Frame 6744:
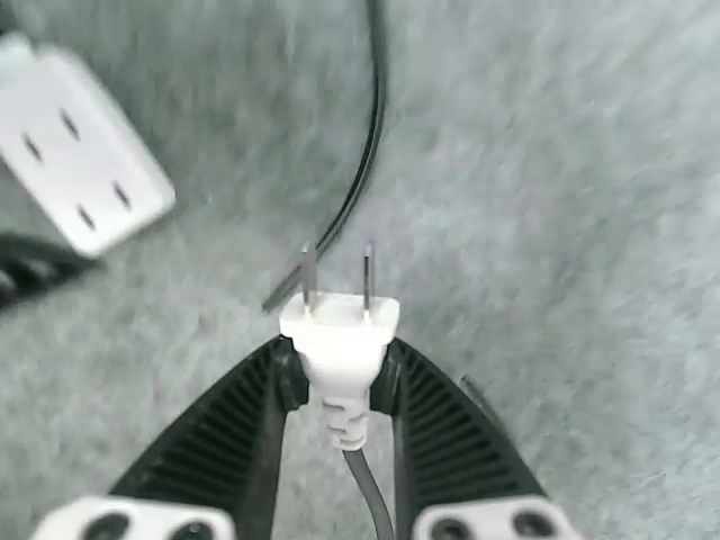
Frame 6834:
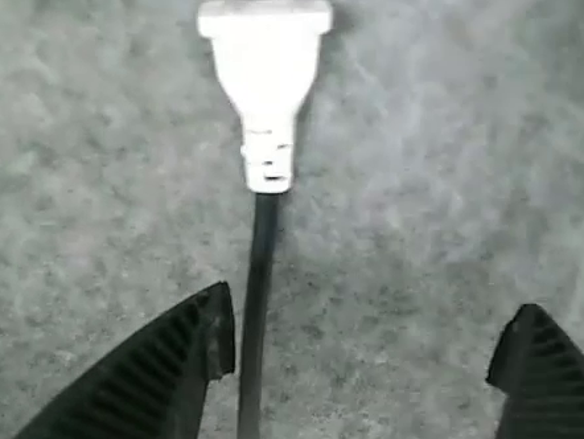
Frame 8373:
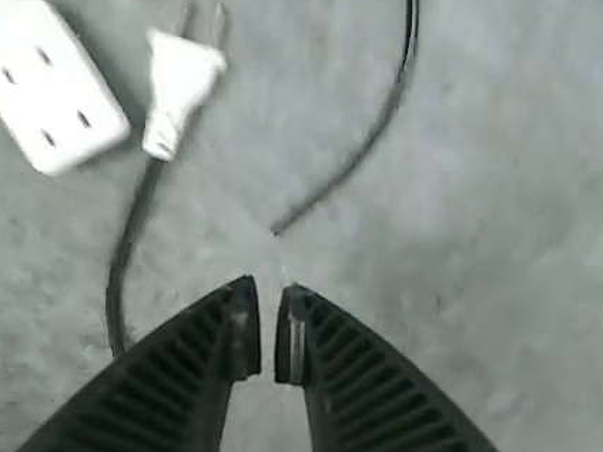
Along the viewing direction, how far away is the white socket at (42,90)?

It's 7.6 in away.

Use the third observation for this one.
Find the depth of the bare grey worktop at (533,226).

It's 10.3 in away.

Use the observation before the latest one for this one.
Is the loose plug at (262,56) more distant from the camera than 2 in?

yes

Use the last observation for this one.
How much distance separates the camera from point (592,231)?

Looks like 10.6 in.

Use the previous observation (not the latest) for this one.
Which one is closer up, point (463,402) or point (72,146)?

Going with point (72,146).

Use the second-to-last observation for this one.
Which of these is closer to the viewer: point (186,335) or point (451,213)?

Point (186,335) is nearer the lens.

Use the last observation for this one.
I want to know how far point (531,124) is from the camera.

The camera is 9.8 in from point (531,124).

